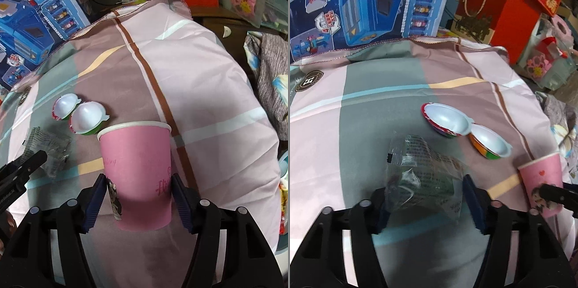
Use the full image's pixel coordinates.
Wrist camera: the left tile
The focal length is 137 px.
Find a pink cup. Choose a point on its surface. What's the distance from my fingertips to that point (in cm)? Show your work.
Where the fingertips would meet: at (140, 180), depth ≈ 12.9 cm
Pink cup: at (138, 168), depth ≈ 9.4 cm
Ahead = object depth − fingertip depth = 9.4 − 12.9 = -3.5 cm
Right of the fingertips ≈ -0.1 cm
Down from the fingertips ≈ -1.9 cm
Total distance = √(ahead² + right² + down²) = √((-3.5)² + (-0.1)² + (-1.9)²) = 4.0 cm
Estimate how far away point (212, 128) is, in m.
0.147
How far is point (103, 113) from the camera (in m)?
0.176
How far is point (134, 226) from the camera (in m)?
0.091
